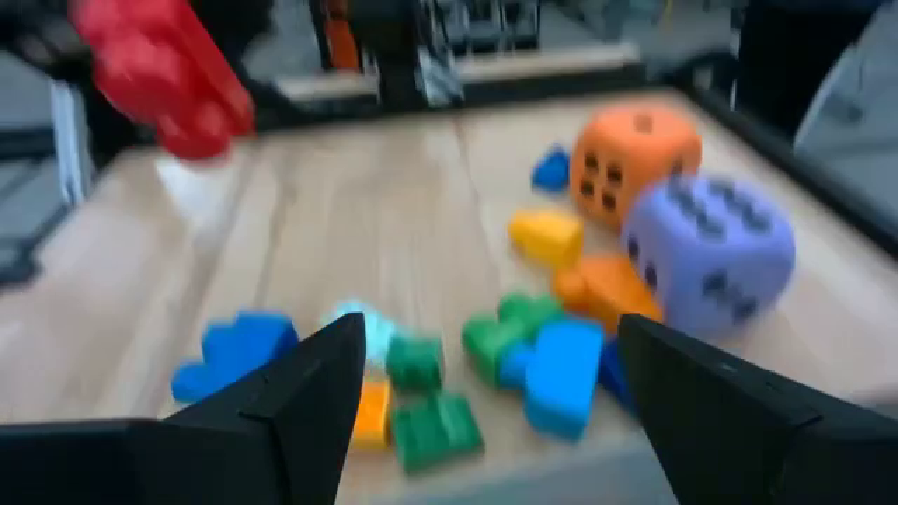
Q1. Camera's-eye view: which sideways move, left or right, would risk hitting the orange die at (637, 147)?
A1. right

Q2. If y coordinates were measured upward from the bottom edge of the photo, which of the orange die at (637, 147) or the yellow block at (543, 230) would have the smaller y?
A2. the yellow block

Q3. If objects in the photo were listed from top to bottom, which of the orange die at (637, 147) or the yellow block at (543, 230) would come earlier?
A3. the orange die

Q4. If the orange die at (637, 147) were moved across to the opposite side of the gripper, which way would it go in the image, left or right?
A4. left

